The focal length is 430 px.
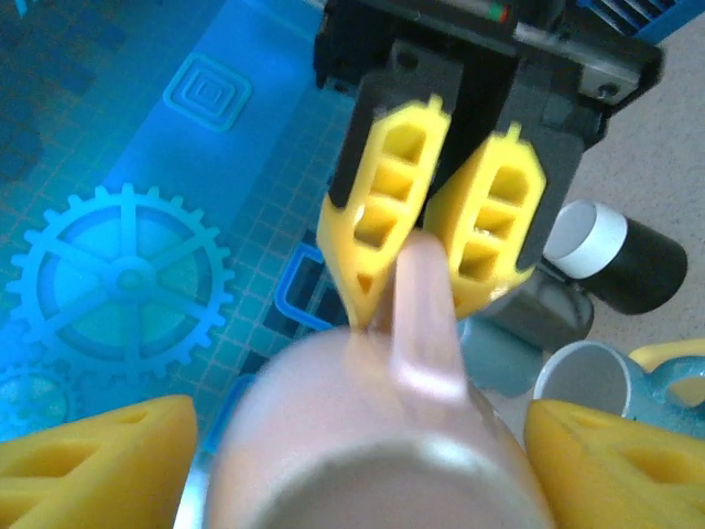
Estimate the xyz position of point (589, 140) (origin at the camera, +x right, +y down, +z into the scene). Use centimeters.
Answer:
(7.8, -4.0, 14.0)

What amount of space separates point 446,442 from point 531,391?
19.34 inches

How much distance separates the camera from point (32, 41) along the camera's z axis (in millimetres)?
642

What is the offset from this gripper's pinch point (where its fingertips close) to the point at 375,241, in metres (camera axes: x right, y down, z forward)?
(0.005, -0.041, 0.030)

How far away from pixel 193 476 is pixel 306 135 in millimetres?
561

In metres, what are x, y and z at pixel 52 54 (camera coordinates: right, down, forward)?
(-0.457, -0.319, 0.646)

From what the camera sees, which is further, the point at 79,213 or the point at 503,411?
the point at 79,213

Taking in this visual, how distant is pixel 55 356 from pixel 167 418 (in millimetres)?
610

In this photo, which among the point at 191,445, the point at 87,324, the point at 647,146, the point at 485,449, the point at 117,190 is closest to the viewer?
the point at 485,449

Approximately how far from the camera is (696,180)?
0.426m

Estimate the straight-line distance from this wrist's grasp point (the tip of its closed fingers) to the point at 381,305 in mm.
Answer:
34

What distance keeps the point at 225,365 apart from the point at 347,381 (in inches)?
23.49

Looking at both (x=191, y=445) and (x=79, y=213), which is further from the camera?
(x=79, y=213)

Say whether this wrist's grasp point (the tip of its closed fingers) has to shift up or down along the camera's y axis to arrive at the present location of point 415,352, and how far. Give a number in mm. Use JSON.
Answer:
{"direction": "up", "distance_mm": 18}

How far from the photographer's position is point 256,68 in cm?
74.3

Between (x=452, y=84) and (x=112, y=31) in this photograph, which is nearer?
(x=452, y=84)

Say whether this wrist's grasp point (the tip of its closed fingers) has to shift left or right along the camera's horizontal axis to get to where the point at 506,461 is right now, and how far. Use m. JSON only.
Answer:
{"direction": "right", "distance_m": 0.022}

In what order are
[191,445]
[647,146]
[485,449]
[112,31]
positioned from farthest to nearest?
[112,31] > [647,146] > [191,445] > [485,449]

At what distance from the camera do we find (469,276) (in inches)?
5.04

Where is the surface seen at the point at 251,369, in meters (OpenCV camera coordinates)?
(-0.150, 0.158, 0.640)

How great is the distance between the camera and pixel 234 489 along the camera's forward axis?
64mm

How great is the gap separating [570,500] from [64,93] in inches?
31.28

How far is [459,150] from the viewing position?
0.474ft

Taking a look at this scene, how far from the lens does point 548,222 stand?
11.8 cm

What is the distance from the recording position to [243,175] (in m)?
0.698

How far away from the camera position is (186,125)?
0.685 metres

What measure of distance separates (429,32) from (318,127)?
2.217 feet
